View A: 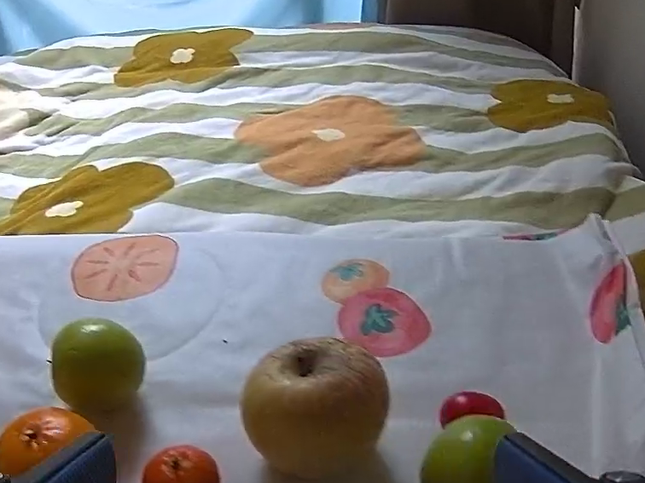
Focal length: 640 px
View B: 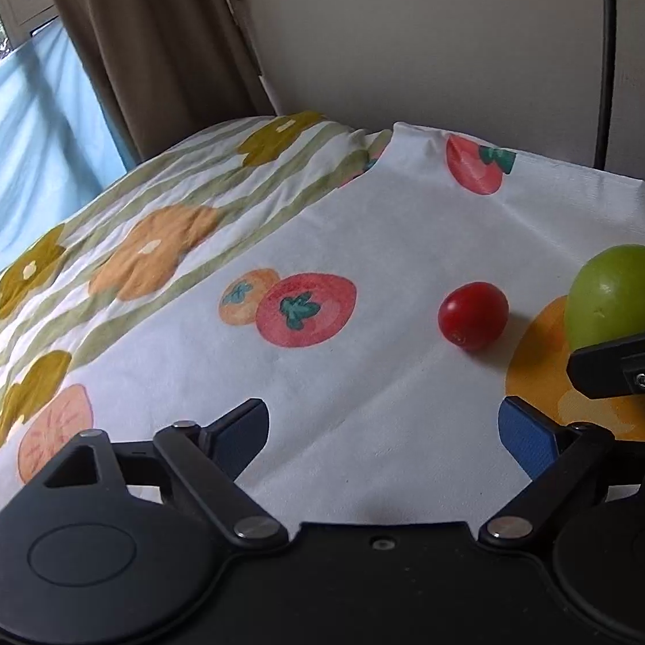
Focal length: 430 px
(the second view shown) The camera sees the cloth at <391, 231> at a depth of 273 millimeters.
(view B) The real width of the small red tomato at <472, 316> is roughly 30 millimeters.
